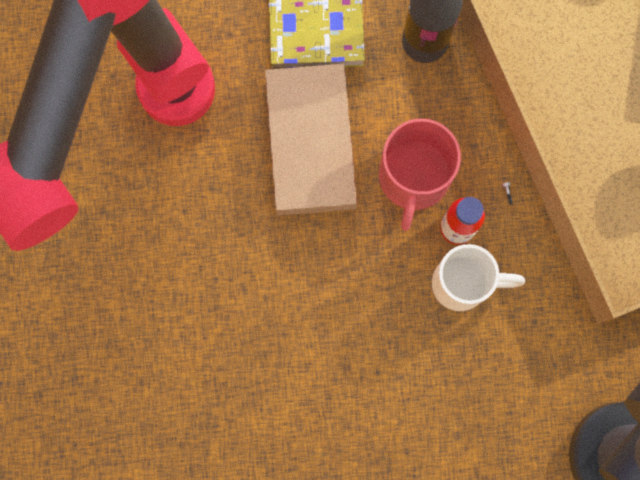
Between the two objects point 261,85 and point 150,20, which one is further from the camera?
point 261,85

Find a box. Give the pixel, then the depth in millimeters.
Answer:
[310, 139], 1352 millimeters

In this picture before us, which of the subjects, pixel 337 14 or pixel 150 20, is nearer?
pixel 150 20

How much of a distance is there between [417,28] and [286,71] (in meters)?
0.175

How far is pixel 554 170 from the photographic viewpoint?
4.522 feet

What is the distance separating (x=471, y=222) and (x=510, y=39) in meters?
0.291

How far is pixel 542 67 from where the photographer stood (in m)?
1.400

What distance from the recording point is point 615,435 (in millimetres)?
1249

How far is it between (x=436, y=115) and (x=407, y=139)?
0.055 meters

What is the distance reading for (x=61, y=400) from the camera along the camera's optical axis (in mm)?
1334

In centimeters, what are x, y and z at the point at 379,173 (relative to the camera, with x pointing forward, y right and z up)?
(136.6, 7.4, 8.3)

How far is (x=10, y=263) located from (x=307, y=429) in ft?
1.377

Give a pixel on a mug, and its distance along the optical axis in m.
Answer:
(469, 278), 1.355 m

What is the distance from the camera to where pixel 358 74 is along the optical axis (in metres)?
1.401

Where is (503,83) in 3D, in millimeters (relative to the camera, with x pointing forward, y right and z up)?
(1342, 224, 191)

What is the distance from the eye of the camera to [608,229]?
4.482ft

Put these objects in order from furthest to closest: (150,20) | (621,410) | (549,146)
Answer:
(549,146) → (621,410) → (150,20)

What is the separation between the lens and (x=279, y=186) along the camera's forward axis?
4.405 feet

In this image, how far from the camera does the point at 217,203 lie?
54.10 inches
